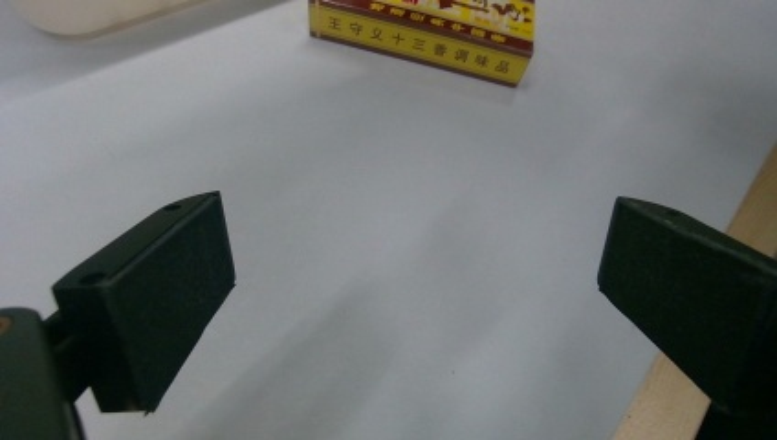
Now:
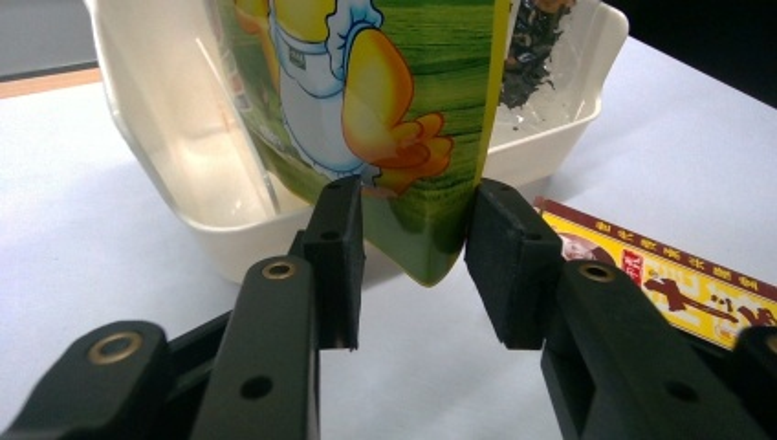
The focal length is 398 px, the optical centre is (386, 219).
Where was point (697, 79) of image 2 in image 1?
out of view
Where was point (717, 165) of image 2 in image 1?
out of view
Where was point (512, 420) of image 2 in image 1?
[315, 105]
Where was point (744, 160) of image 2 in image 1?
out of view
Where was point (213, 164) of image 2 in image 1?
out of view
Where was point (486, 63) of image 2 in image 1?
out of view
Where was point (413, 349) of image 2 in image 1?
[231, 72]
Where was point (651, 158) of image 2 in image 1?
out of view
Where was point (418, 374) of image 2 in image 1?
[236, 87]
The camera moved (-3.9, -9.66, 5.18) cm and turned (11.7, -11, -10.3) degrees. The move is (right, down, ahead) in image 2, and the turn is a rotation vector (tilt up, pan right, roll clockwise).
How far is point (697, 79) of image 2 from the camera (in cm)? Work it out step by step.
In image 1: out of view, so can't triangulate
Depth ≈ 36.8 cm
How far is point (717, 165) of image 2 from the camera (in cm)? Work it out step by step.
In image 1: out of view, so can't triangulate
Depth ≈ 28.0 cm
